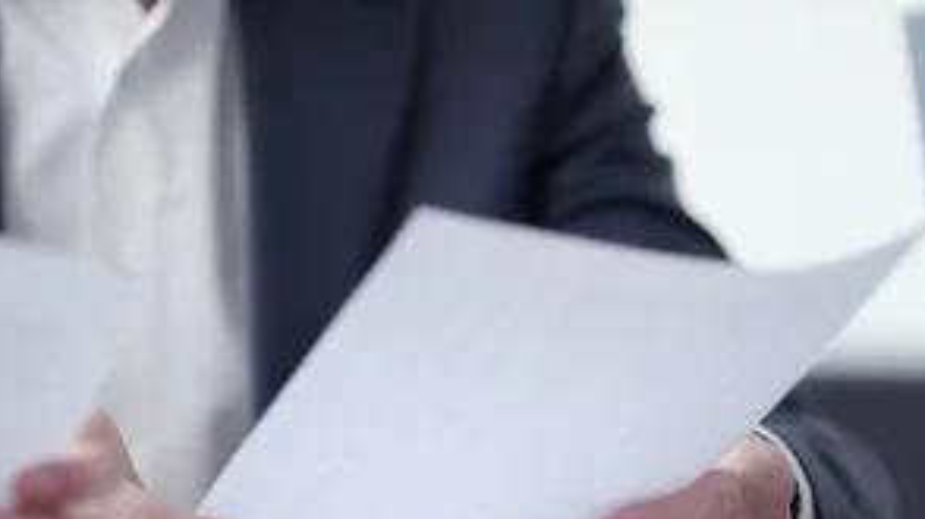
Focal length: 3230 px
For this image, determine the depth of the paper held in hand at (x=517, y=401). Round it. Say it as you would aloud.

One hundred nineteen centimetres.

